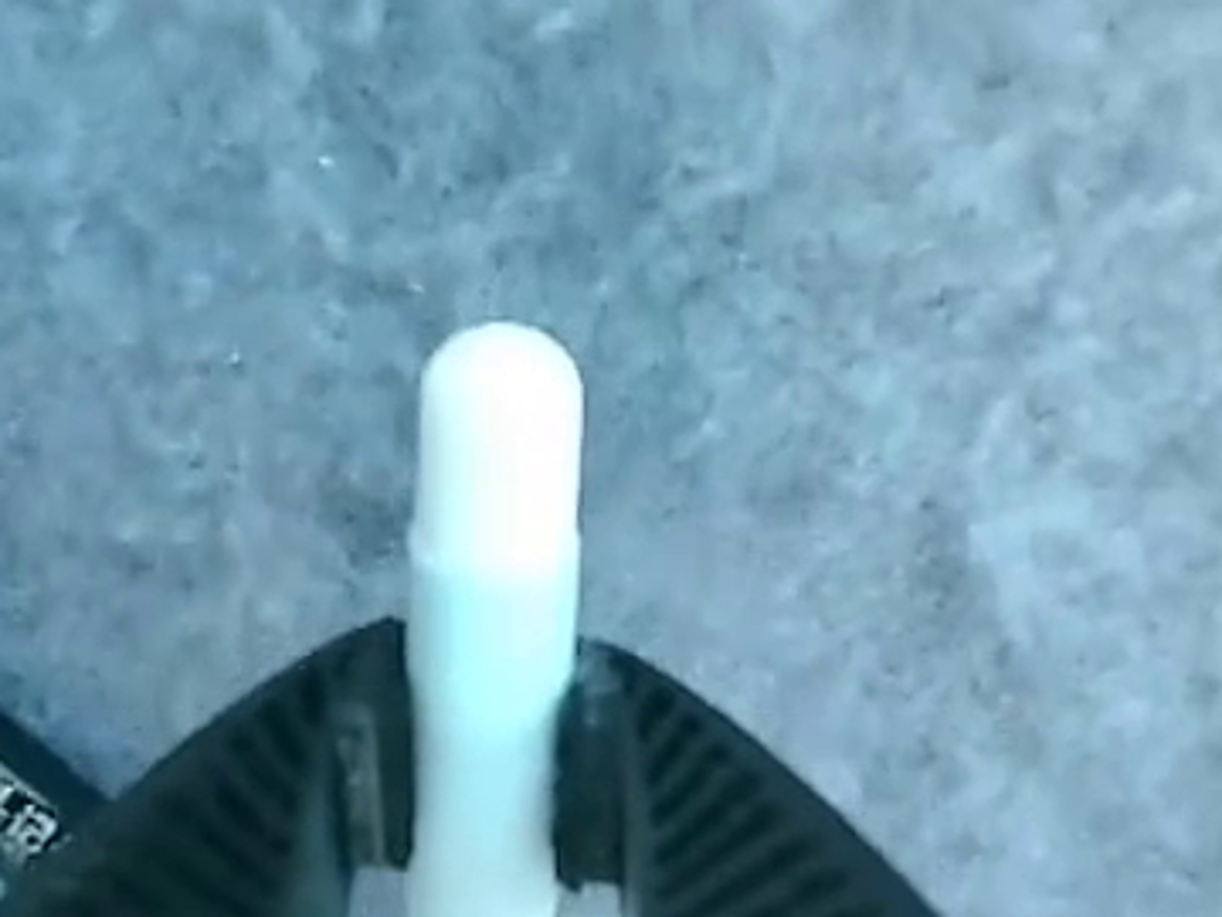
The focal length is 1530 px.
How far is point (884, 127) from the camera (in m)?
0.16
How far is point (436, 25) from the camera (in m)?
0.16
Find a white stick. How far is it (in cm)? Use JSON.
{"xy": [497, 545], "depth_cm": 11.5}
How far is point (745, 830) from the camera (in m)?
0.10
